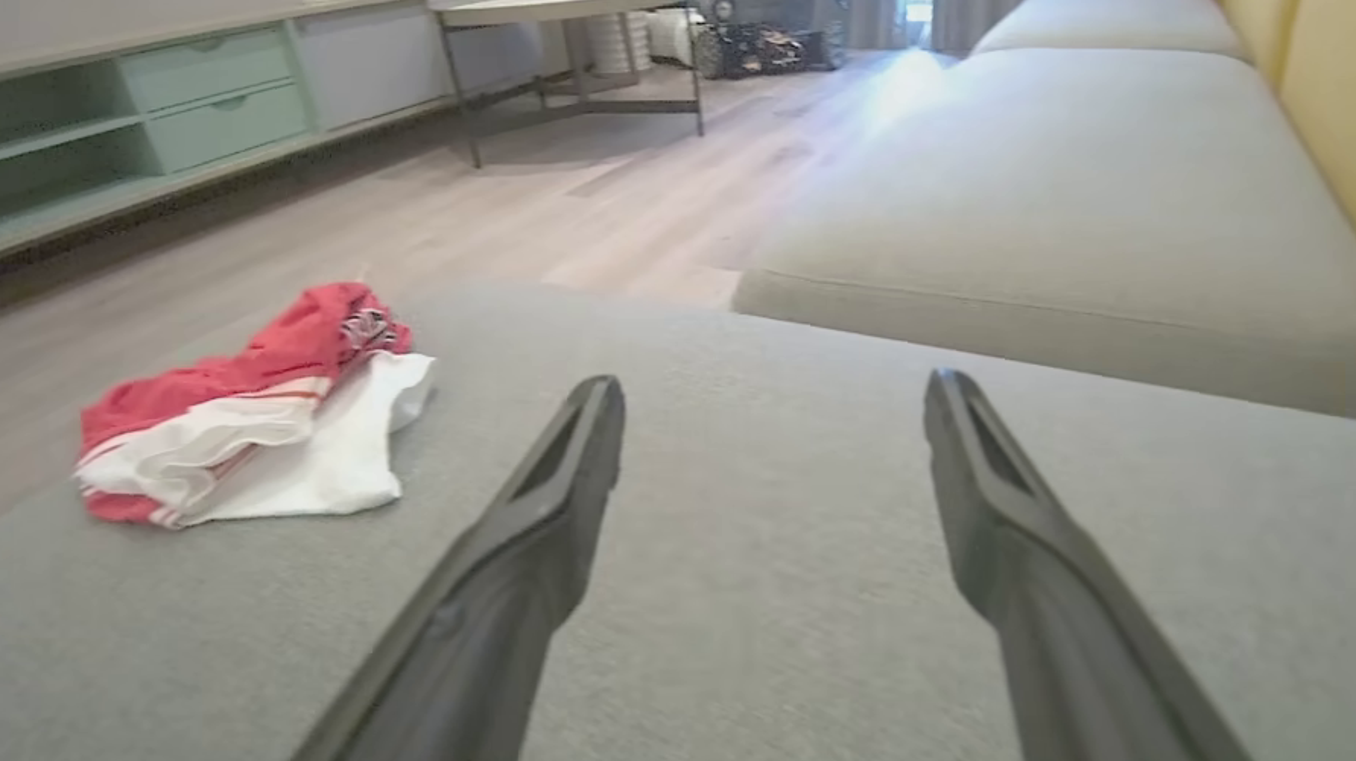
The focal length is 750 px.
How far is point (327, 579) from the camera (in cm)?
33.8
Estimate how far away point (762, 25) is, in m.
3.388
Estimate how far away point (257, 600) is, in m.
0.332
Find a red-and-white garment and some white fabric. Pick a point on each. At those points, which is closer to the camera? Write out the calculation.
Red-and-white garment: at (237, 438), depth ≈ 38.8 cm
White fabric: at (1089, 225), depth ≈ 67.0 cm
Depths: 38.8 < 67.0
Closer to the camera: red-and-white garment
